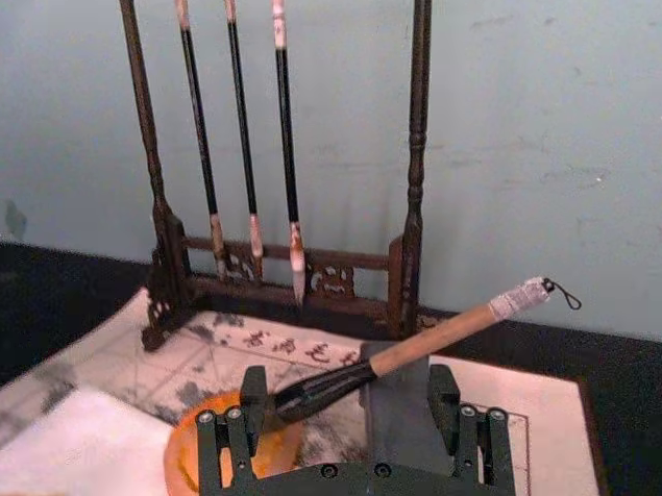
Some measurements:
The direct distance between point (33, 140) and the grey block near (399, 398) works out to 69.6cm.
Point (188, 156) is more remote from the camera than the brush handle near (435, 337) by 28.8cm.
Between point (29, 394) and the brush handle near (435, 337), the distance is 36.7cm.
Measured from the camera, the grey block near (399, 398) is 25.5cm away.
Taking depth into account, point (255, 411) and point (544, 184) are 35.3cm apart.
